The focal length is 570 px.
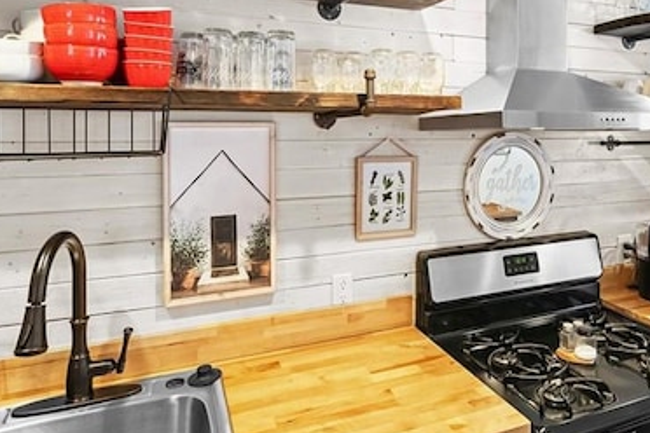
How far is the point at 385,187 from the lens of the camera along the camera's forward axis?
6.03 feet

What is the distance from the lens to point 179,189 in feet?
5.40

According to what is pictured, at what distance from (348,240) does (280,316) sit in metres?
0.31

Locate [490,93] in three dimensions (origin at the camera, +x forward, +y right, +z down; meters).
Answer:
(1.66, 0.49, -0.37)

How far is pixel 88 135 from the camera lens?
1573 millimetres

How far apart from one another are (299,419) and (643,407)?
0.84 metres

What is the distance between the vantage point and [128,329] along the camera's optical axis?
5.08 feet

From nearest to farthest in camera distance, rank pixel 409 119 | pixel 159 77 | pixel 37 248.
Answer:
pixel 159 77
pixel 37 248
pixel 409 119

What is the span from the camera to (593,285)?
2009 millimetres

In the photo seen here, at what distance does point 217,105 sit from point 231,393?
715 millimetres

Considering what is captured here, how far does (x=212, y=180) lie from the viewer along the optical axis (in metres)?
1.67

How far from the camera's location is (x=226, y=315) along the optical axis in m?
1.73

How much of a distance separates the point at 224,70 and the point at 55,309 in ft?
2.48

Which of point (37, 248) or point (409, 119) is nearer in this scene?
point (37, 248)

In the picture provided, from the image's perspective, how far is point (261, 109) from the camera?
1.45 meters

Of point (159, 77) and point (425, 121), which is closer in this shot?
point (159, 77)

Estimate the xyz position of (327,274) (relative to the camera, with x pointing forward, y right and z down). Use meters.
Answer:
(1.81, 0.01, 0.18)

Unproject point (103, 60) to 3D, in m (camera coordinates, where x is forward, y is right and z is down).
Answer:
(1.28, -0.45, -0.33)

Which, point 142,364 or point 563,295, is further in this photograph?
point 563,295

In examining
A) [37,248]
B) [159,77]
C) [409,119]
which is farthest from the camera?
[409,119]

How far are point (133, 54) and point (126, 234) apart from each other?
0.52m

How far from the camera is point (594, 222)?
2.12 meters

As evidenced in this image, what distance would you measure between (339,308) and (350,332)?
9 cm
